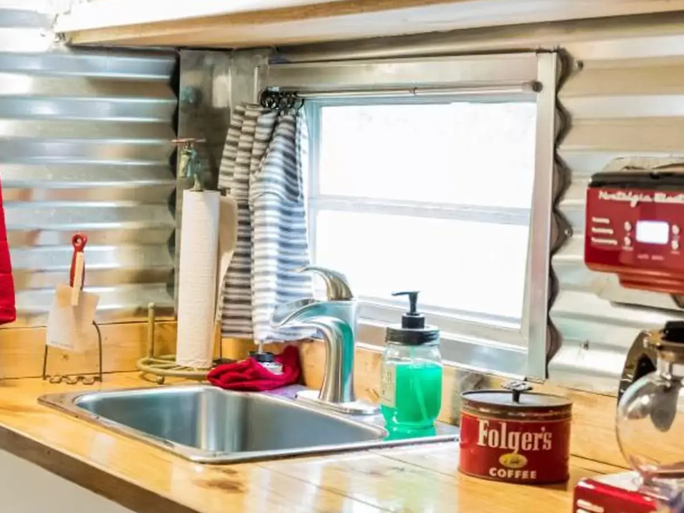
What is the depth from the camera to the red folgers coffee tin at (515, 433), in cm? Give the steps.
Opposite edges: (459, 432), (570, 432)
Real size across the view: about 14.5 cm
Size in pixels = 570 - 459 = 111 px
Focal length: about 1520 px
Distance from the camera = focal length * real size / size in pixels = 1520 * 14.5 / 111 = 198.6 cm
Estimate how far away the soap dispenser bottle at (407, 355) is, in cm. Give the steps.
Opposite edges: (411, 290), (410, 437)
Real size across the view: about 22.6 cm
Size in pixels = sqrt((411 - 410)^2 + (437 - 290)^2) = 147 px
Distance from the camera = focal length * real size / size in pixels = 1520 * 22.6 / 147 = 233.7 cm
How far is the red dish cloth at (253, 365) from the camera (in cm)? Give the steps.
Opposite edges: (206, 379), (299, 356)
Real size across the view: about 16.8 cm
Size in pixels = sqrt((299 - 206)^2 + (379 - 356)^2) = 96 px
Distance from the camera = focal length * real size / size in pixels = 1520 * 16.8 / 96 = 266.0 cm
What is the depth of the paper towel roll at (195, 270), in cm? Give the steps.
Opposite edges: (201, 190), (196, 369)
Real size across the view: about 32.7 cm
Size in pixels = sqrt((201 - 196)^2 + (369 - 190)^2) = 179 px
Distance from the camera = focal length * real size / size in pixels = 1520 * 32.7 / 179 = 277.7 cm
